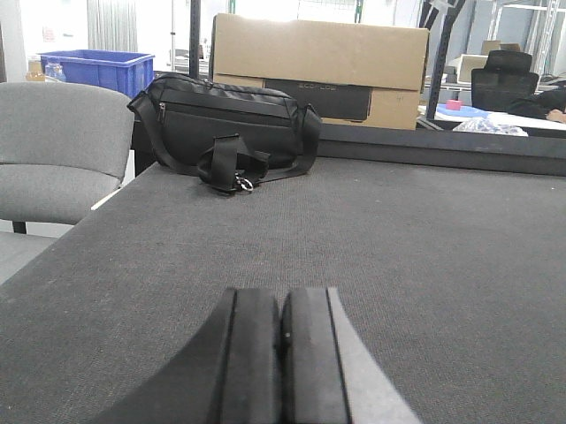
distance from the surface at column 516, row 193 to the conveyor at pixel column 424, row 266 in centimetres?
41.6 centimeters
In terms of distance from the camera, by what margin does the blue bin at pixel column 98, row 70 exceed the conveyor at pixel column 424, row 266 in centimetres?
95.8 centimeters
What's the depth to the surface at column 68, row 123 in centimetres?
121.5 centimeters
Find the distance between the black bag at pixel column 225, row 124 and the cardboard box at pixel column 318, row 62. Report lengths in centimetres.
27.1 centimeters
